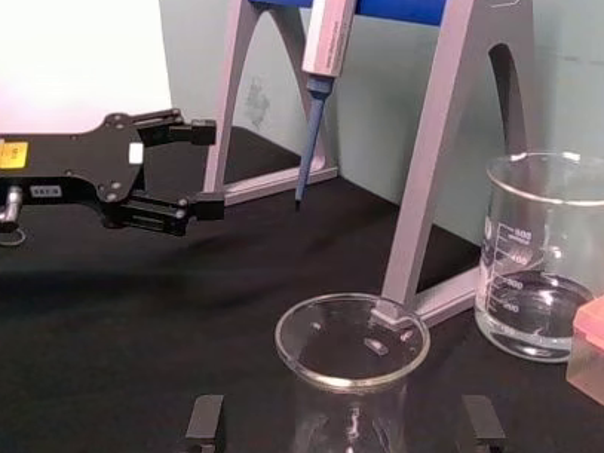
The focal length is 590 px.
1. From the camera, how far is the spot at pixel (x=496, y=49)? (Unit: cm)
37.3 cm.
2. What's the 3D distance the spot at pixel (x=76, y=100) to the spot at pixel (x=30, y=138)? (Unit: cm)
71.0 cm.
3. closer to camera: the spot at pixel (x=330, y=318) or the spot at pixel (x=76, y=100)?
The spot at pixel (x=330, y=318).
